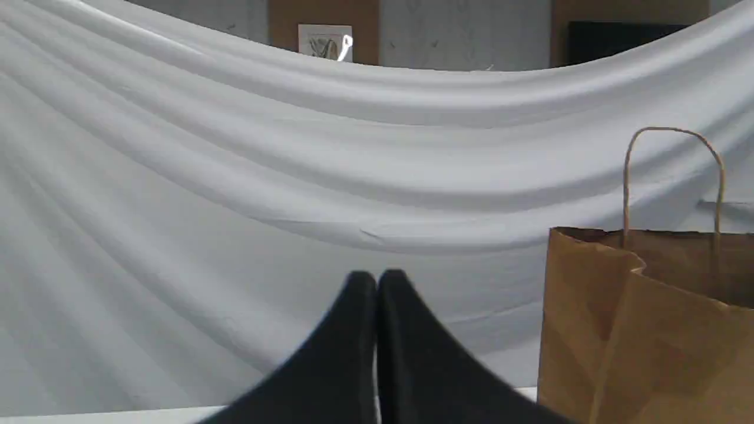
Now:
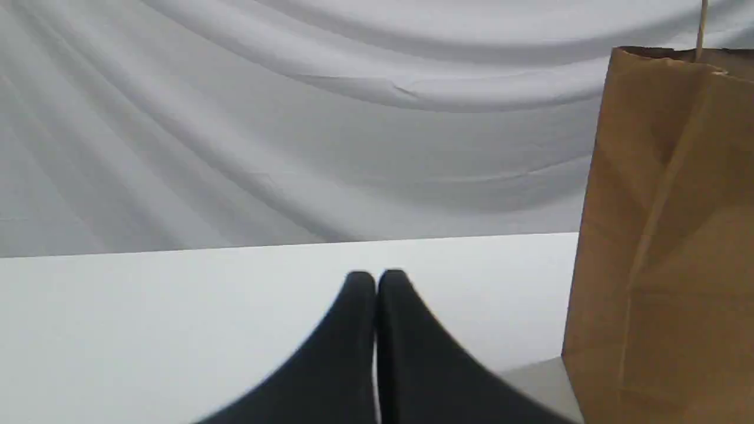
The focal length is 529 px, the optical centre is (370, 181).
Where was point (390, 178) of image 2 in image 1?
hidden
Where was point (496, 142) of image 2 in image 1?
[460, 284]
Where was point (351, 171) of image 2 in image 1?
[317, 313]
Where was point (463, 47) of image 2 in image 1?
[425, 195]
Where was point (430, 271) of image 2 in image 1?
out of view
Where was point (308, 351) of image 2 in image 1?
on the gripper
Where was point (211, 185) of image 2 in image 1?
[172, 329]
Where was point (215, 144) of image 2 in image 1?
[180, 286]
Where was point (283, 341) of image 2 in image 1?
out of view
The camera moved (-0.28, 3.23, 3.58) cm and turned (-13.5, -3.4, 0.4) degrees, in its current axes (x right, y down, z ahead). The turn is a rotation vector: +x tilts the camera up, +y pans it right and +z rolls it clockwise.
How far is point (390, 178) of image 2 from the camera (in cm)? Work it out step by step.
Same point in image 1: hidden, so can't triangulate
Estimated depth: about 119.3 cm
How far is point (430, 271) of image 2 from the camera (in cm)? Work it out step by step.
Same point in image 1: out of view, so can't triangulate
Estimated depth: about 63.2 cm
